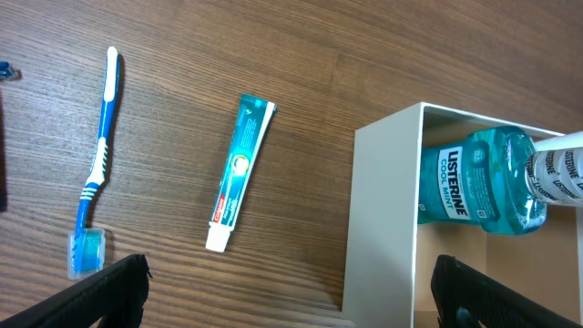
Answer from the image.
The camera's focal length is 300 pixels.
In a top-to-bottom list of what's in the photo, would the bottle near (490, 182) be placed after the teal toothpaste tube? Yes
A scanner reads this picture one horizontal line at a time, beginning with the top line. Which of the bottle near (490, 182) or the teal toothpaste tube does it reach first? The teal toothpaste tube
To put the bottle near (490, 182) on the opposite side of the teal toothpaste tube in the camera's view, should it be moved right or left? Left
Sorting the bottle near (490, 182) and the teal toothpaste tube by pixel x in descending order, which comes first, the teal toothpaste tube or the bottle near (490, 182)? The bottle
